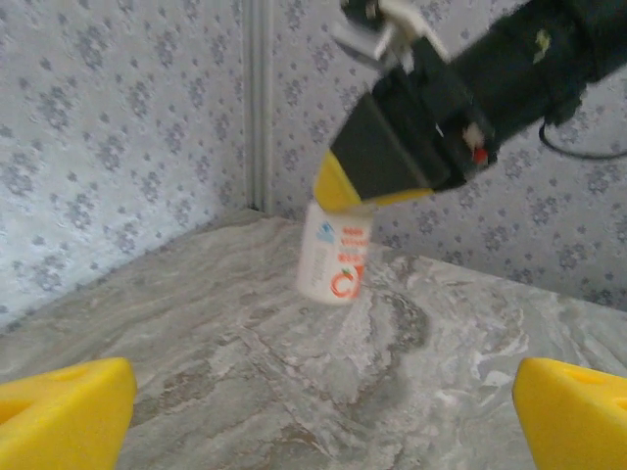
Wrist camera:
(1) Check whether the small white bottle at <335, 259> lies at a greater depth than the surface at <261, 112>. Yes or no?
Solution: No
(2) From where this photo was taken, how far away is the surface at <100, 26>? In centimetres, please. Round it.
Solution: Approximately 47 centimetres
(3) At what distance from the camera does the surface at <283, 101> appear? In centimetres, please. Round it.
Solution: Approximately 74 centimetres
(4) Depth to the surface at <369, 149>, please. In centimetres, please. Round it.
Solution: Approximately 20 centimetres
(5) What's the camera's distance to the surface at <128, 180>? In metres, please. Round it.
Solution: Approximately 0.56 metres
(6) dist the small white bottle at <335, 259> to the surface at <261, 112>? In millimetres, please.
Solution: Approximately 585 millimetres
